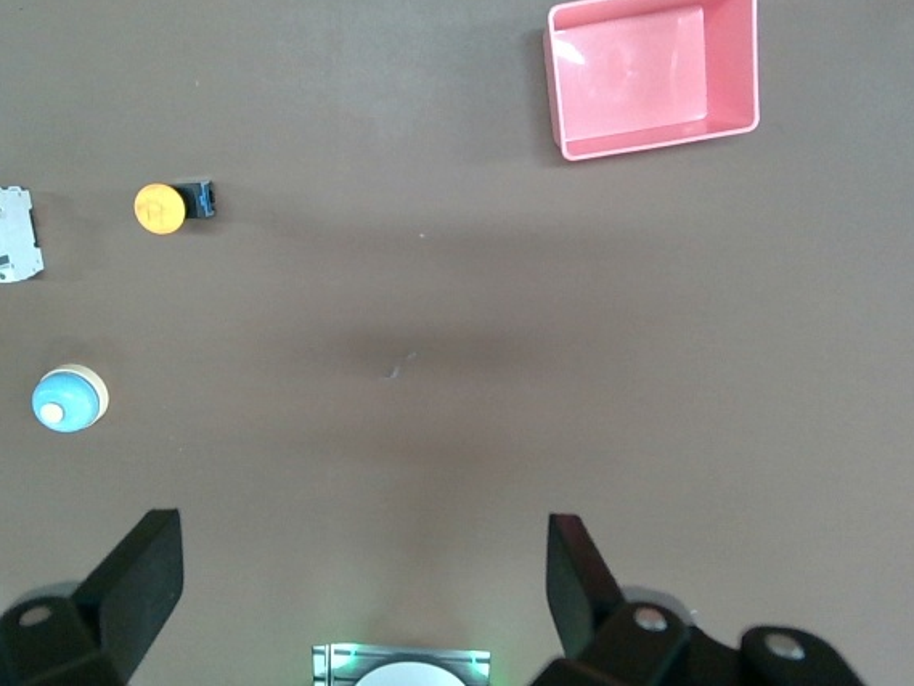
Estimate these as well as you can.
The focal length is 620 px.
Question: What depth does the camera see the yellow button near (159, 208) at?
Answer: About 47.6 centimetres.

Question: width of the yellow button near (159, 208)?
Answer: About 4.0 centimetres across.

